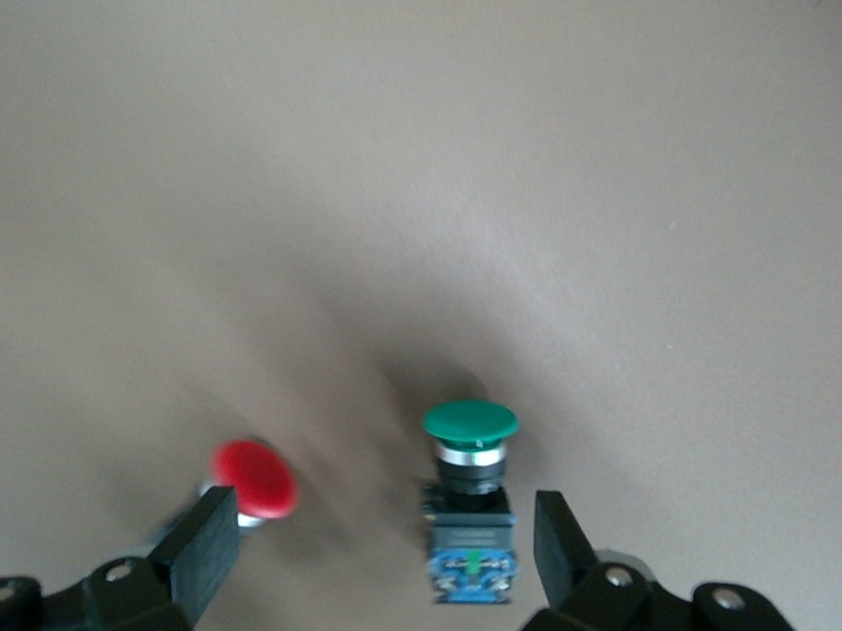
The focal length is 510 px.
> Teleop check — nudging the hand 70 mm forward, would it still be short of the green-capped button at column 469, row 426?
No
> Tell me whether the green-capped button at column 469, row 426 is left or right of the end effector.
right
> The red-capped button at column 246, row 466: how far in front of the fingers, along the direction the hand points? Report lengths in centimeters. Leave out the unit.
4.7
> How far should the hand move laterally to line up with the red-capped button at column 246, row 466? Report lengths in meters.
left 0.062
